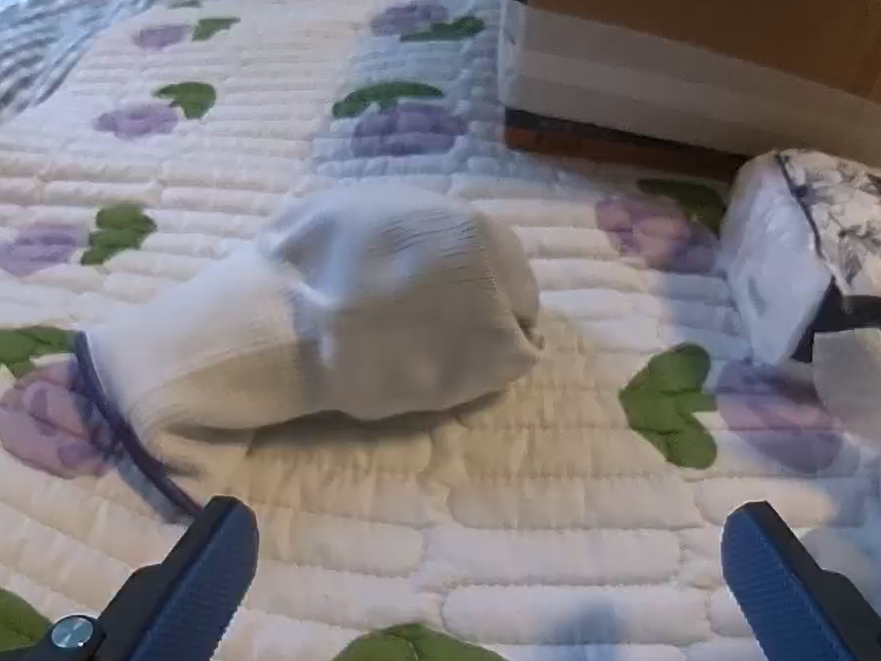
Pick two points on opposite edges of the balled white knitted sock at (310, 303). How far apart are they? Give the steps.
Physical size: about 5.6 cm
Edges: (296, 204), (326, 416)
Apparent size = sqrt((326 - 296)^2 + (416 - 204)^2) = 214 px
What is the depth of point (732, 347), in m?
0.187
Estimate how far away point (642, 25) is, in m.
0.191
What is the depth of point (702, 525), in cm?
14.6
